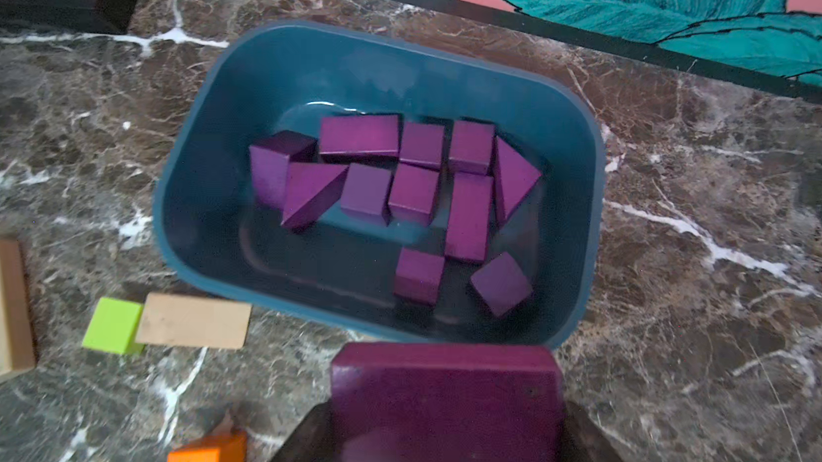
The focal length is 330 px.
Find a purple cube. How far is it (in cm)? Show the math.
Location: (501, 284)
Edges: (482, 298), (521, 270)
Span in pixels = sqrt((521 - 482)**2 + (298 - 270)**2) = 48 px
Physical span ~ 2.9 cm
Depth = focal length * physical span / span in pixels = 330 * 2.9 / 48 = 19.9 cm
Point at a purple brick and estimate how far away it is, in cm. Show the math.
Location: (468, 225)
Edges: (463, 260), (475, 174)
Span in pixels = sqrt((475 - 463)**2 + (260 - 174)**2) = 87 px
Physical span ~ 5.8 cm
Depth = focal length * physical span / span in pixels = 330 * 5.8 / 87 = 22.0 cm
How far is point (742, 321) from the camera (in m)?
0.239
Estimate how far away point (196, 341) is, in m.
0.219
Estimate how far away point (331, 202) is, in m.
0.242
